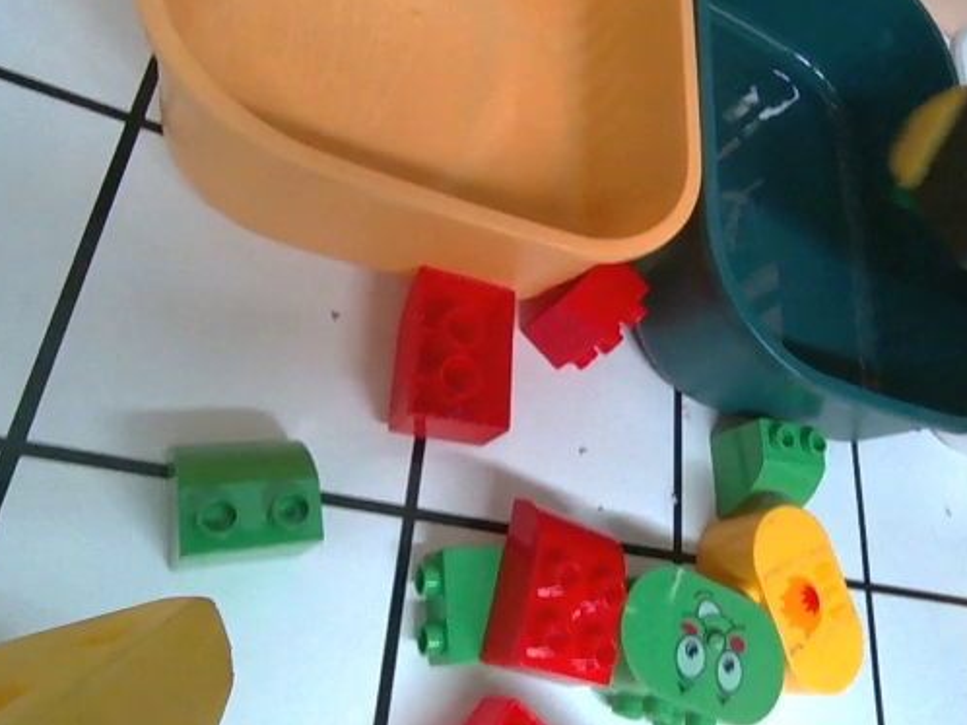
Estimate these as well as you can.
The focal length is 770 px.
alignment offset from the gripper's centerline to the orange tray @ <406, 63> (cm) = 7.2 to the left and 4.4 up
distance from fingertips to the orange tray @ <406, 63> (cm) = 24.5
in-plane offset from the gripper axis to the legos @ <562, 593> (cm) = 1.1 to the left and 7.6 down
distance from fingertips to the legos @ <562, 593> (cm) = 11.7
